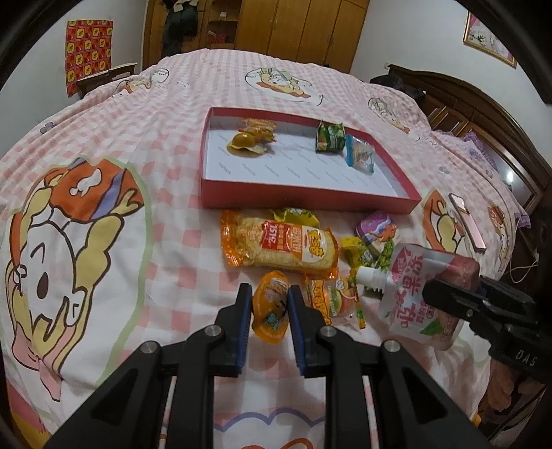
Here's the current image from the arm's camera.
A straight line from the orange jelly cup at column 271, row 307 to pixel column 322, row 348 would be 4cm long.
Relative to the camera, the orange noodle bag at column 279, row 247 sits at a depth of 16cm.
Seen from the camera, the red tray at column 307, row 197 lies at a depth of 19cm.
The distance between the lens and the blue-edged packet at column 361, row 157 is 28cm.
Going straight from the red tray at column 307, row 197 to pixel column 170, row 360 covers 17cm.
The camera's distance to pixel column 180, row 276 comes out to 15cm.
